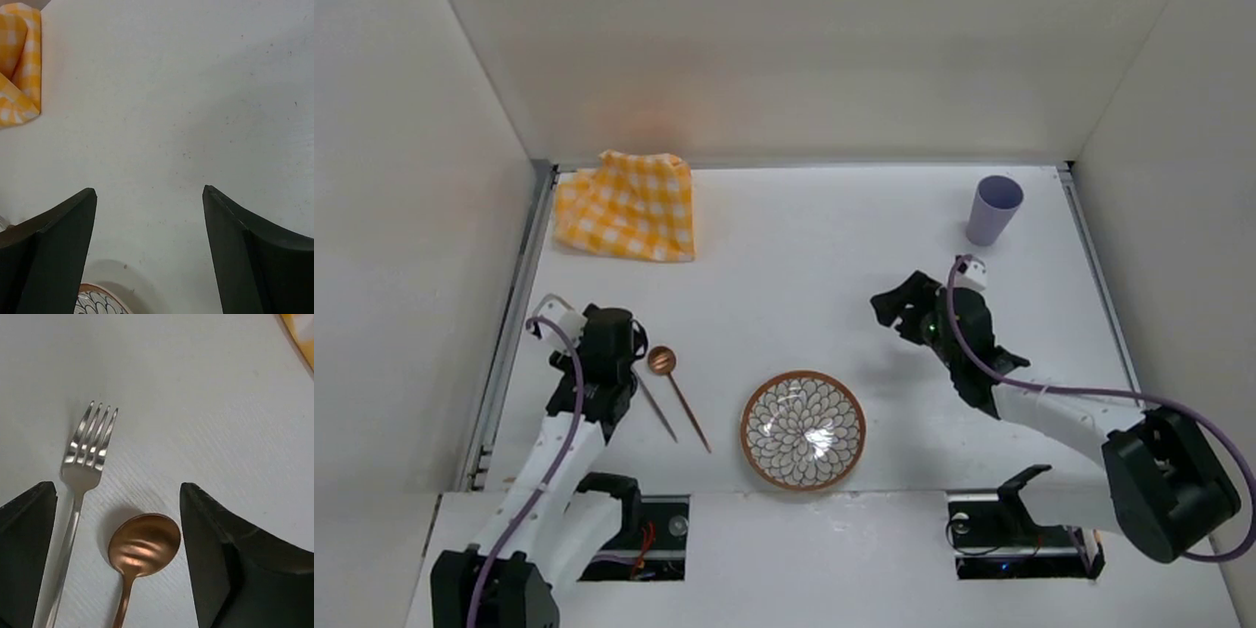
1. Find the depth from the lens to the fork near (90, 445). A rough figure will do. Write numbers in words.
nine inches
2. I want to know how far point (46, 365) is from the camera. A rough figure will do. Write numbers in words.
nine inches
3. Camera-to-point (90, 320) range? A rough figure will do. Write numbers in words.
nine inches
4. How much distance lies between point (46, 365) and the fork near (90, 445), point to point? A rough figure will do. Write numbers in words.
two inches
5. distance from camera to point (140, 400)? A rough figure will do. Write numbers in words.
ten inches
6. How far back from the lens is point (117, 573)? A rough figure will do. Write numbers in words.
ten inches
